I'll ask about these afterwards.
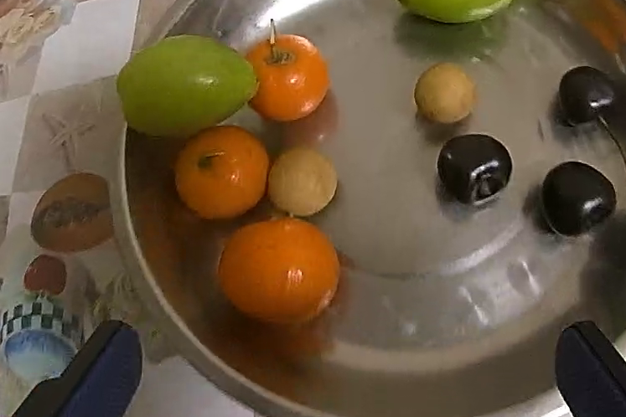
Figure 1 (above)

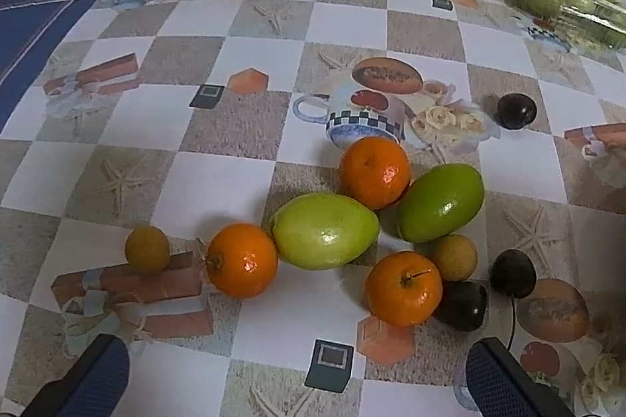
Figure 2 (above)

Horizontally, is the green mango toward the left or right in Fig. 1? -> left
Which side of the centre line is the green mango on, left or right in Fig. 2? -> right
